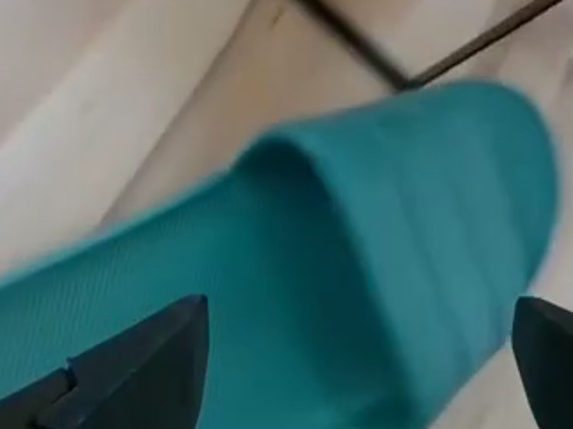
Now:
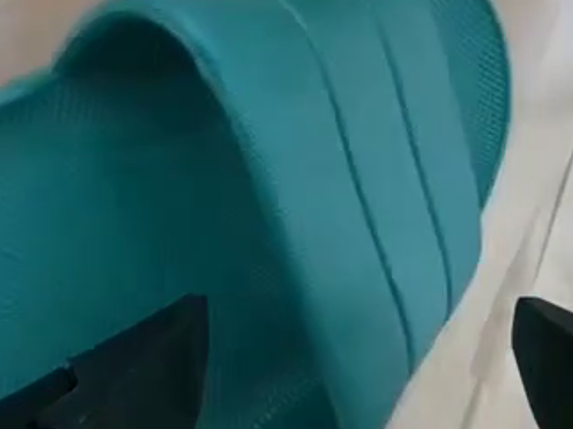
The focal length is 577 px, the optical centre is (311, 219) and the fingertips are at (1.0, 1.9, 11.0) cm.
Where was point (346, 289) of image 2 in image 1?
[414, 306]
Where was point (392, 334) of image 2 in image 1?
[450, 342]
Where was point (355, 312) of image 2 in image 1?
[420, 328]
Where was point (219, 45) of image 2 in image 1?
[334, 154]
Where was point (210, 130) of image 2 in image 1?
[329, 206]
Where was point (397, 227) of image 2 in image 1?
[452, 273]
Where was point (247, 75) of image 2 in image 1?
[350, 171]
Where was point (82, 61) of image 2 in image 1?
[251, 164]
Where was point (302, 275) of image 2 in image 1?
[380, 302]
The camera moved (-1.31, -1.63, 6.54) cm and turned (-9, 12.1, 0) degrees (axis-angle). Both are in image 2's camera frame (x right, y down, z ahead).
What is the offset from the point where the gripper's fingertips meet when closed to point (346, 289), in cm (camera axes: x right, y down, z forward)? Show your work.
In image 1: (414, 306)
Lens distortion: small
Corrected for the turn = (414, 306) rotated by (9, -12.1, 0) degrees = (290, 214)
Shift in y = 214 - 289 = -75 px
Pixels from centre = 214 - 219 = -5 px
Depth = (focal length * move down - pixels from centre * move ahead) / shift = (577 * (-1.63) - (-5) * 6.54) / (-75) = (-940.51 - (-32.7)) / (-75) = -907.81 / (-75) = 12.1 cm
Right of the camera = (x - centre x) * depth / focal length = (346 - 311) * 12.1 / 577 = 0.7 cm
Down from the camera = (y - centre y) * depth / focal length = (289 - 219) * 12.1 / 577 = 1.5 cm
From the fingertips = (right, down, depth) - fingertips = (0.7, 1.5, 12.1) - (1.0, 1.9, 11.0) = (-0.3, -0.4, 1.1) cm
Would closing now pinch that exact spot? maybe
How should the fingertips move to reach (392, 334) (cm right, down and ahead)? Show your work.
In image 1: (450, 342)
Lens distortion: small
Corrected for the turn = (450, 342) rotated by (9, -12.1, 0) degrees = (324, 247)
Shift in y = 247 - 334 = -87 px
Pixels from centre = 247 - 219 = 28 px
Depth = (focal length * move down - pixels from centre * move ahead) / shift = (577 * (-1.63) - 28 * 6.54) / (-87) = (-940.51 - 183.12) / (-87) = -1123.63 / (-87) = 12.9 cm
Right of the camera = (x - centre x) * depth / focal length = (392 - 311) * 12.9 / 577 = 1.8 cm
Down from the camera = (y - centre y) * depth / focal length = (334 - 219) * 12.9 / 577 = 2.6 cm
From the fingertips = (right, down, depth) - fingertips = (1.8, 2.6, 12.9) - (1.0, 1.9, 11.0) = (0.8, 0.7, 1.9) cm
Would closing now pinch that exact spot? no
